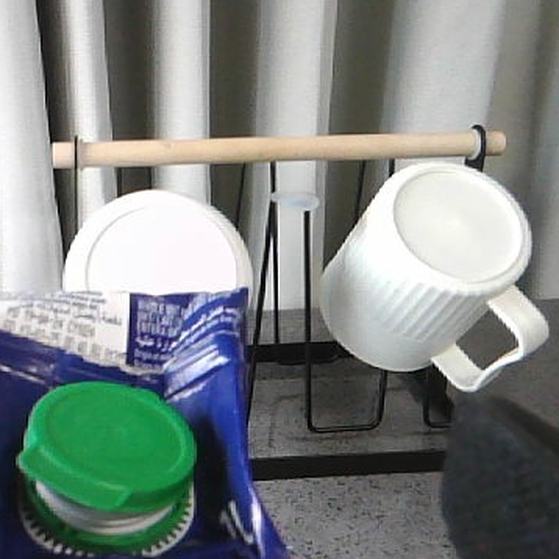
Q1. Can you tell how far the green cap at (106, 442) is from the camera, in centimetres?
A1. 13.2 centimetres

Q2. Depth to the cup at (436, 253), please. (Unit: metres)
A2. 0.354 metres

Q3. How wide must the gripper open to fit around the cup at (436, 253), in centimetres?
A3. 10.0 centimetres

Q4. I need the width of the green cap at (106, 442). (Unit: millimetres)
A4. 29 millimetres

